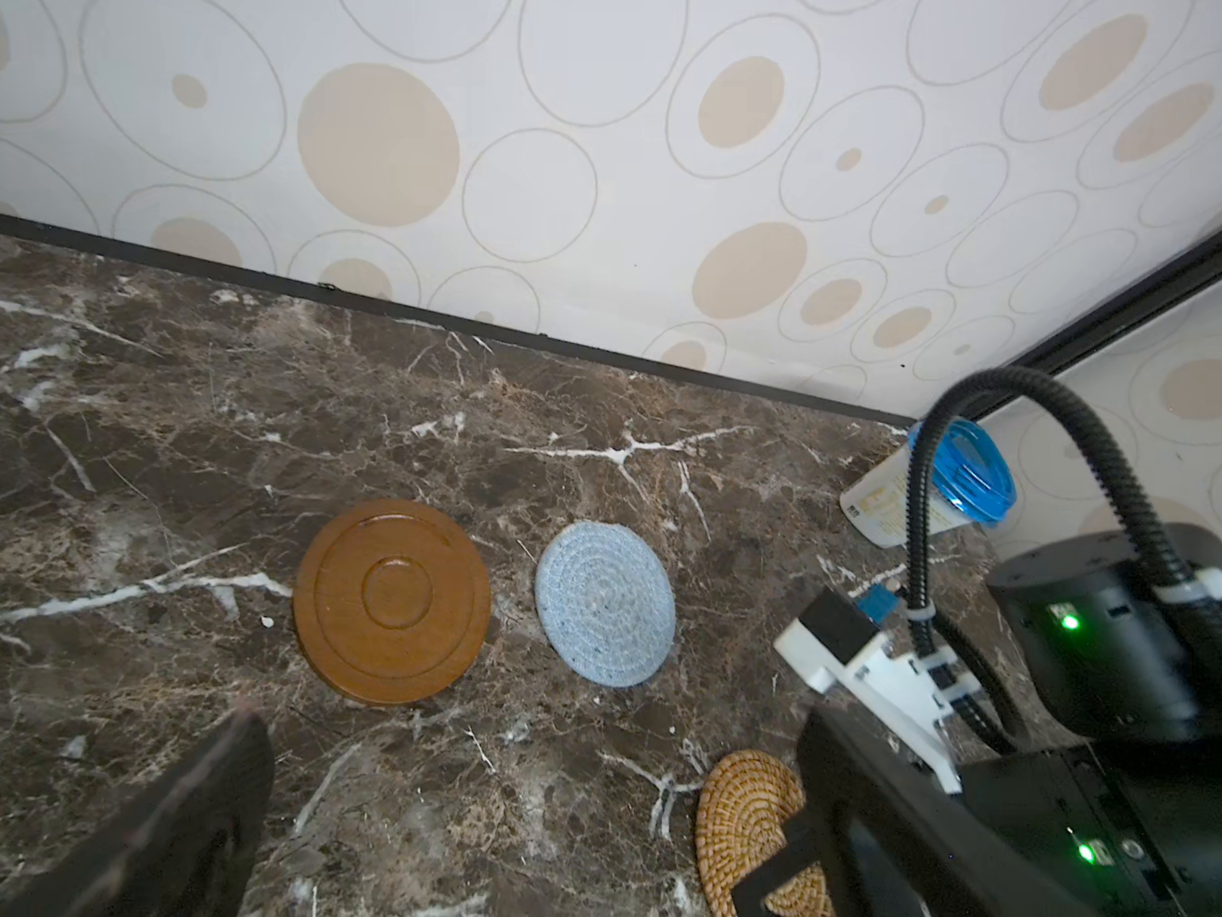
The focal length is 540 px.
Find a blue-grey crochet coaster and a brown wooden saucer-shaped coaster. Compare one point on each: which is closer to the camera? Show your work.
Blue-grey crochet coaster: pixel (603, 586), depth ≈ 36.6 cm
Brown wooden saucer-shaped coaster: pixel (391, 599), depth ≈ 30.3 cm
Comparison: 30.3 < 36.6
Closer to the camera: brown wooden saucer-shaped coaster
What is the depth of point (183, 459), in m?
0.30
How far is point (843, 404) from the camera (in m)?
0.68
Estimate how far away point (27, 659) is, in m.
0.23
